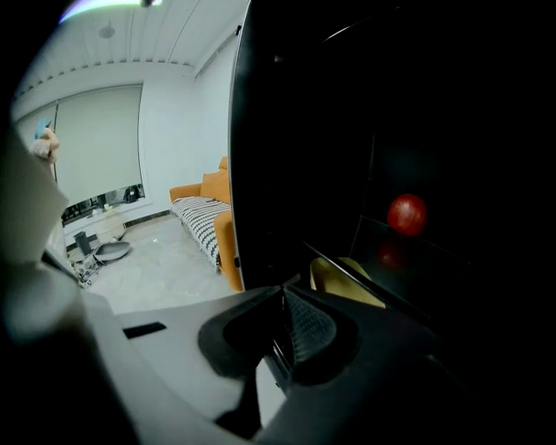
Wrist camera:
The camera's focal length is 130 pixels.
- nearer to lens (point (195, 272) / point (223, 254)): point (223, 254)
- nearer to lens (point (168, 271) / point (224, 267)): point (224, 267)
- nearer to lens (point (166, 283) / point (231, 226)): point (231, 226)
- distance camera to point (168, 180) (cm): 183.2
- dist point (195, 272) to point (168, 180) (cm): 199.6
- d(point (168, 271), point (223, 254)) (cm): 78.9
